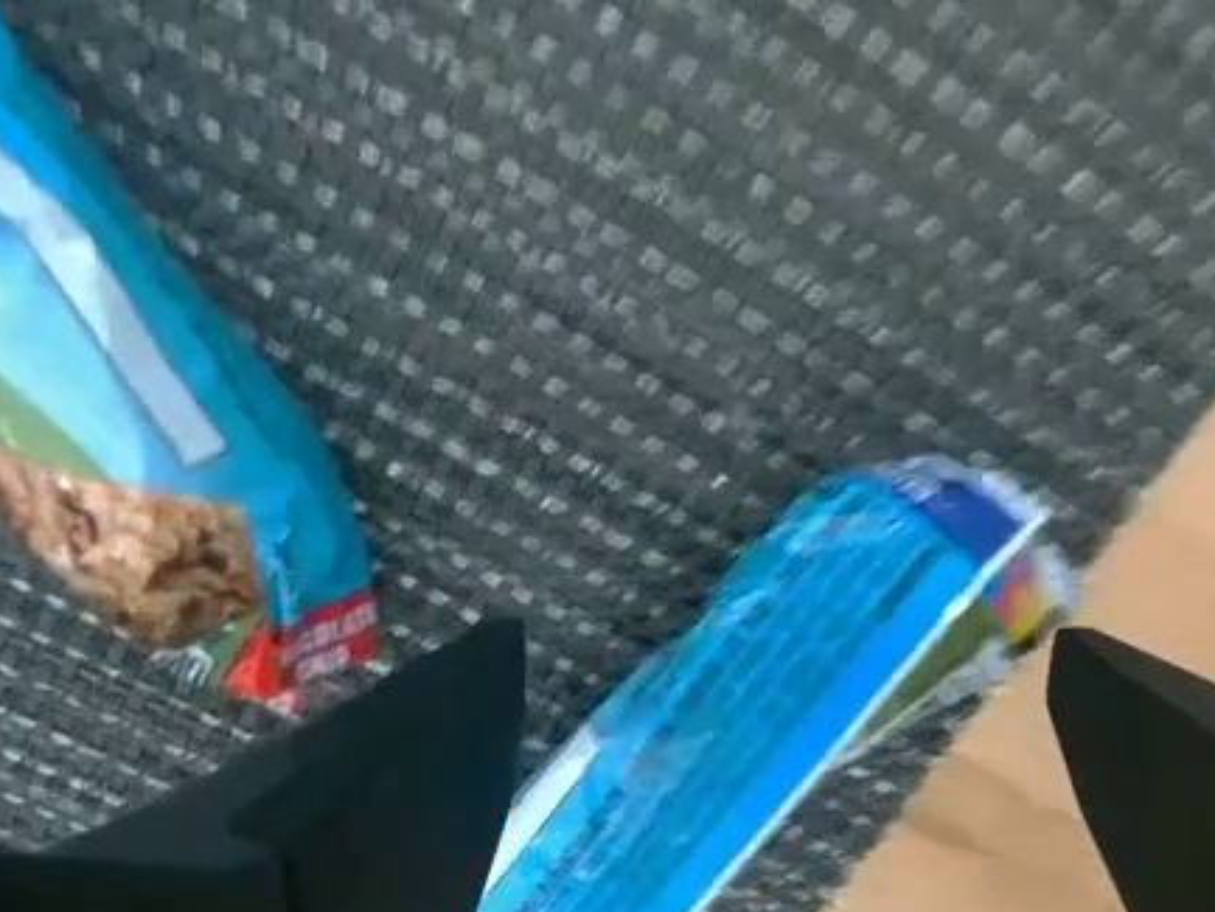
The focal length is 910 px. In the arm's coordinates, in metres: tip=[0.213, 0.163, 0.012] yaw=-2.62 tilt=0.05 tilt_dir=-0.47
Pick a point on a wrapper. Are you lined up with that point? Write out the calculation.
Wrapper: pixel (23, 340)
Where the gripper would land: (798, 654)
Offset right in the image ≈ -0.085 m
Offset up in the image ≈ 0.037 m
Image right, in the arm's axes = (cos(yaw), sin(yaw)) = (cos(-2.62), sin(-2.62)) = (-0.867, -0.498)
Image up, in the arm's axes = (-sin(yaw), cos(yaw)) = (0.498, -0.867)
Move = offset right · image right + offset up · image up = -0.085 · (-0.867, -0.498) + 0.037 · (0.498, -0.867) = (0.092, 0.010) m
New position = tip + move = (0.213, 0.163) + (0.092, 0.010) = (0.305, 0.173) m
Length of the move = √(0.092² + 0.010²) = 0.093 m
Lined up (within 0.02 m)? 0.093 ≥ 0.02, so no
